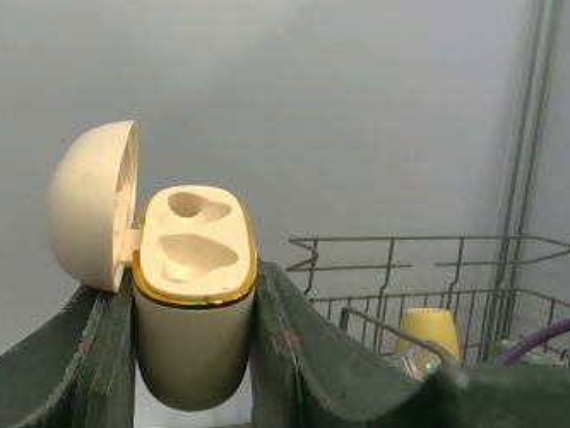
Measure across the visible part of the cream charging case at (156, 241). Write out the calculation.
True size ≈ 5.2 cm
Edges: (81, 136), (246, 367)
Apparent size = √((246 - 81)² + (367 - 136)²) = 284 px
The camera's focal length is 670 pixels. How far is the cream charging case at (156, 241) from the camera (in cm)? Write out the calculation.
Depth = focal length × true size / apparent size = 670 × 5.2 / 284 = 12.3 cm
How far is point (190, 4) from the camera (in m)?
0.748
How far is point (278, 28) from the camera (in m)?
0.800
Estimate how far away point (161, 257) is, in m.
0.121
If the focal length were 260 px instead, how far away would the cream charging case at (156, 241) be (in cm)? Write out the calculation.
Depth = focal length × true size / apparent size = 260 × 5.2 / 284 = 4.8 cm
